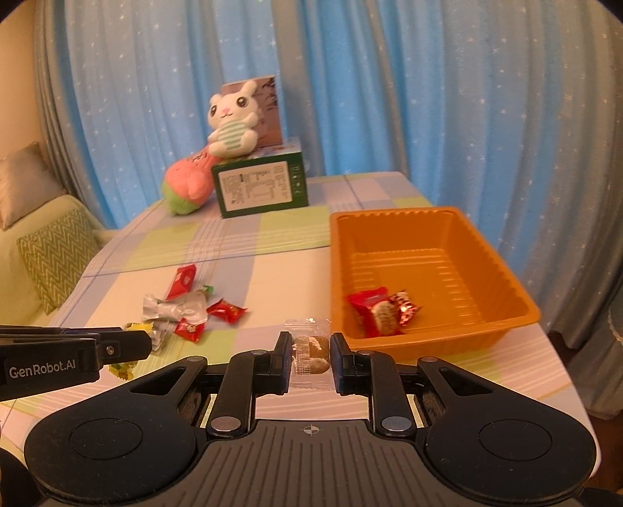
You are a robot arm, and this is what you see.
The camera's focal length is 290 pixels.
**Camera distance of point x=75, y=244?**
102.9 cm

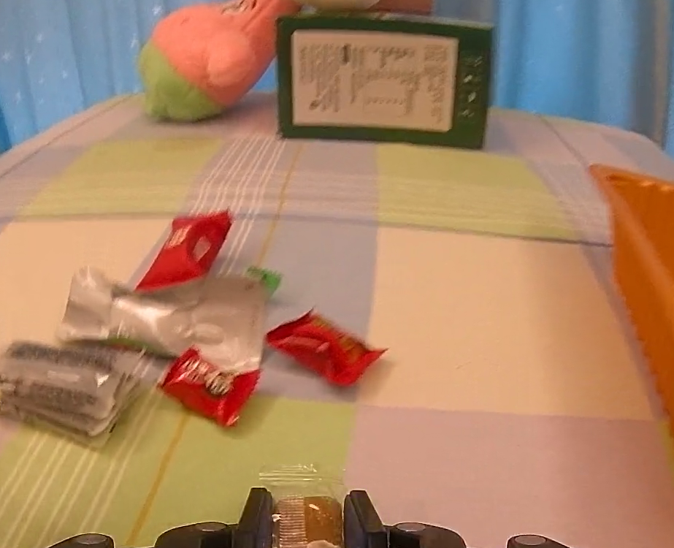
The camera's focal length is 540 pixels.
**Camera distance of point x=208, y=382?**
22.2 cm

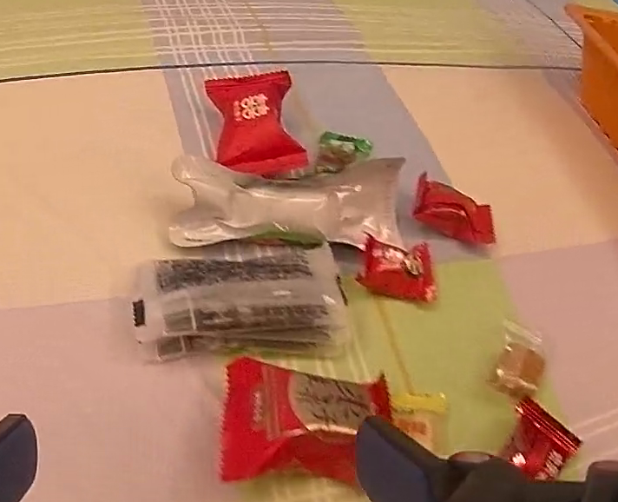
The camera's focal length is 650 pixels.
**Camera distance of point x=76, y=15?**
41.8 cm

